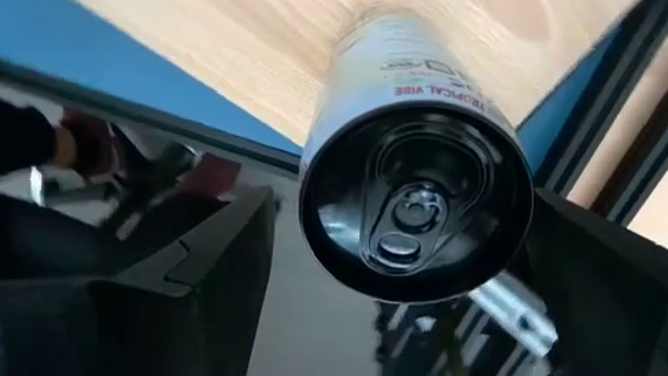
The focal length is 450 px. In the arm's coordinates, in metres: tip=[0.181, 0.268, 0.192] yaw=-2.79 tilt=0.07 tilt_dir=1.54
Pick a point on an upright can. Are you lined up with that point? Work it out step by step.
Upright can: pixel (414, 118)
Going straight down, the gripper lands at: (407, 205)
Offset right in the image: about -0.001 m
Offset up in the image: about 0.025 m
Image right, in the arm's axes = (cos(yaw), sin(yaw)) = (cos(-2.79), sin(-2.79)) = (-0.939, -0.344)
Image up, in the arm's axes = (-sin(yaw), cos(yaw)) = (0.344, -0.939)
Move = offset right * image right + offset up * image up = -0.001 * (-0.939, -0.344) + 0.025 * (0.344, -0.939) = (0.010, -0.023) m
Target = tip + move = (0.181, 0.268) + (0.010, -0.023) = (0.191, 0.245) m
Length of the move = sqrt(0.010^2 + (-0.023)^2) = 0.025 m
Lined up (within 0.02 m)? 0.025 >= 0.02, so no
